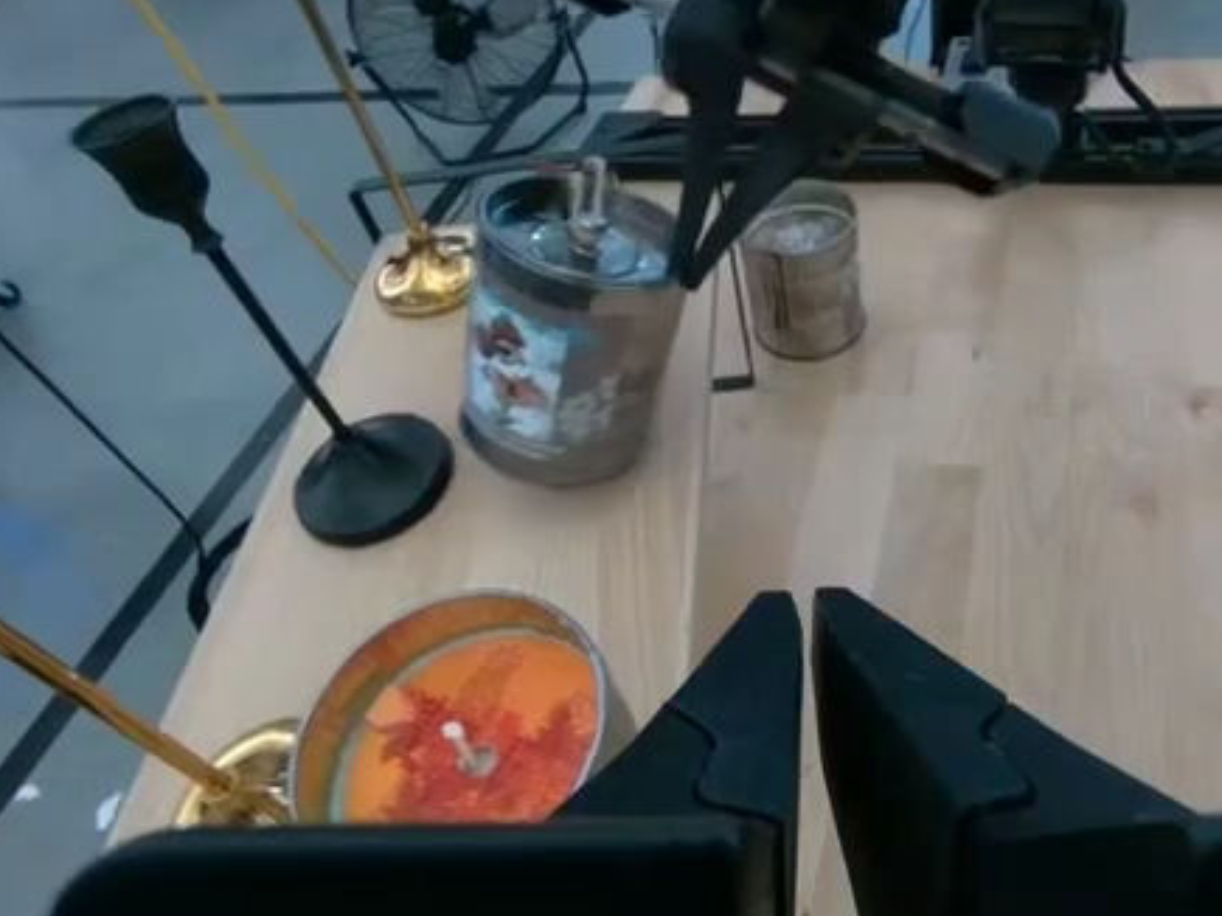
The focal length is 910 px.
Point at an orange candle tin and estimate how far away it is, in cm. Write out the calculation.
Pixel: (467, 720)
Edges: (316, 706), (622, 706)
Apparent size = 622 - 316 = 306 px
Actual size ≈ 7.6 cm
Distance = focal length × actual size / apparent size = 910 × 7.6 / 306 = 22.6 cm
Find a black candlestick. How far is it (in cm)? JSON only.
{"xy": [375, 476], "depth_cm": 37.4}
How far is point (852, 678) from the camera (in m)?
0.084
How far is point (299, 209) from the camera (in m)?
2.568
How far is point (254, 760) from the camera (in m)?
0.300
